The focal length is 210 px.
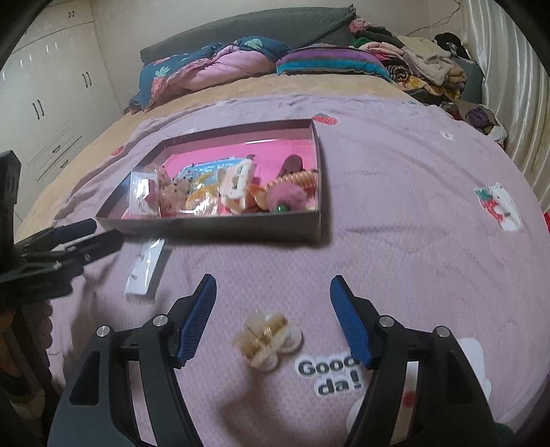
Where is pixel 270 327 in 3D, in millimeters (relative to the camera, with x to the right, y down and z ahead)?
(-2, 71, 134)

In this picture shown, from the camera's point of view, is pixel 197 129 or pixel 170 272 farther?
pixel 197 129

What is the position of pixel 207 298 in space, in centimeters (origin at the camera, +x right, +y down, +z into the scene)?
(-3.4, 3.8, 10.1)

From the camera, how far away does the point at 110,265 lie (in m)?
0.21

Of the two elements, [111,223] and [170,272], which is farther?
[111,223]

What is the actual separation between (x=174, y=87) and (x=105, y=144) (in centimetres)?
57.6

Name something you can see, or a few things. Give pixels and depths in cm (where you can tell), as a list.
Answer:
- orange spiral tie (292, 180)
- pink pompom (287, 197): 19.3 cm

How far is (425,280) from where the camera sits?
14.6cm

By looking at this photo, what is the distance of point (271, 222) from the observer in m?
0.18

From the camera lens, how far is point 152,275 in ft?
0.60

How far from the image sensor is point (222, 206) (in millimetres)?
244

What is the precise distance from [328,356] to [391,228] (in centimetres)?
13.4

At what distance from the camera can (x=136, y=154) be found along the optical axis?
16.19 inches

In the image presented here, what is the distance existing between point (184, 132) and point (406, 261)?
51.5 centimetres

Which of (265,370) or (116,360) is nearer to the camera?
(116,360)

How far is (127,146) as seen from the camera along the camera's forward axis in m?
0.48

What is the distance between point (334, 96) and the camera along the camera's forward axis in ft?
1.65

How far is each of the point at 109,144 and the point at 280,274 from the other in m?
1.04
